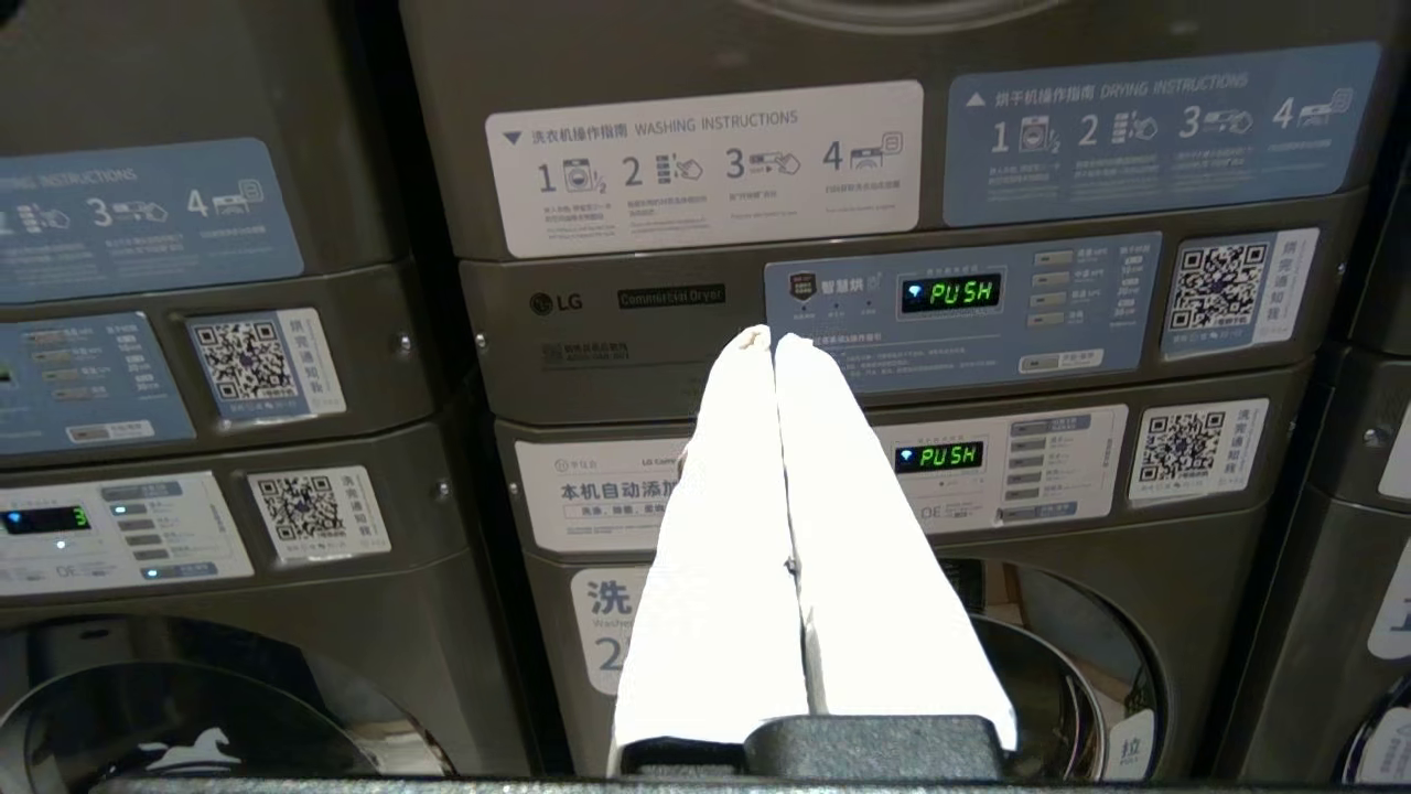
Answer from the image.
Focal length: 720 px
> Width of the QR label located at (321,514) please. Roughly is fine.
Approximately 4 inches
> wondering how long the label reading LG Commercial Dryer located at (762,167) is
Roughly is fine.
Approximately 11 inches
> Figure out whether the QR label located at (321,514) or the QR sticker located at (1221,268) is nearer the camera.
The QR sticker
> For a two-finger grasp, how wide is the label reading LG Commercial Dryer located at (762,167)? Roughly is fine.
Approximately 4 inches
> Determine the physical width of the QR sticker located at (1221,268). Roughly is fine.
Approximately 3 inches
